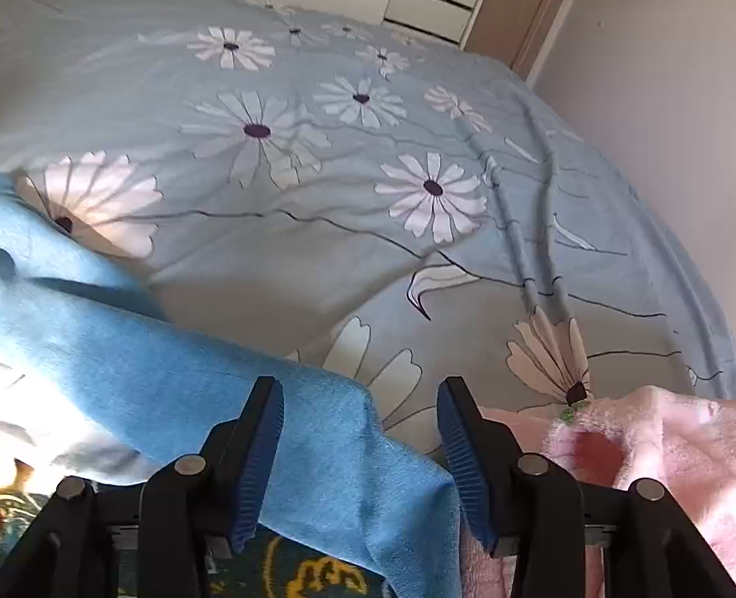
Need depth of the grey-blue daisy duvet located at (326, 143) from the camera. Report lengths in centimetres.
45.2

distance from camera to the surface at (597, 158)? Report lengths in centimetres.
75.8

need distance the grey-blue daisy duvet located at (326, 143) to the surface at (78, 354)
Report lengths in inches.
14.4

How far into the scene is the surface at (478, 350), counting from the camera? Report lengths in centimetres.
29.4

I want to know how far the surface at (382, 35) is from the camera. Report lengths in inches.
40.3

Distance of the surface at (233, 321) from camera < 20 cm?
no

